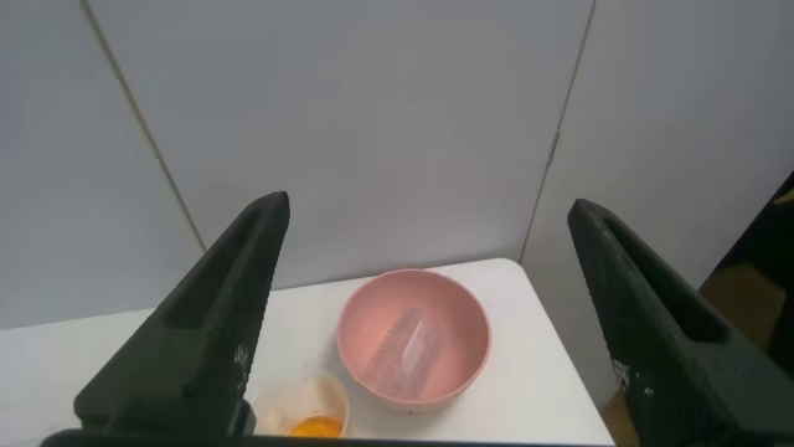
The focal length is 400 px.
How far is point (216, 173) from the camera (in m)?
0.390
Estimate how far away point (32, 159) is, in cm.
34.7
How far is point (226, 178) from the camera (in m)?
0.396
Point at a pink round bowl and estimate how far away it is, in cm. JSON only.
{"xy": [406, 291], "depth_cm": 44.0}
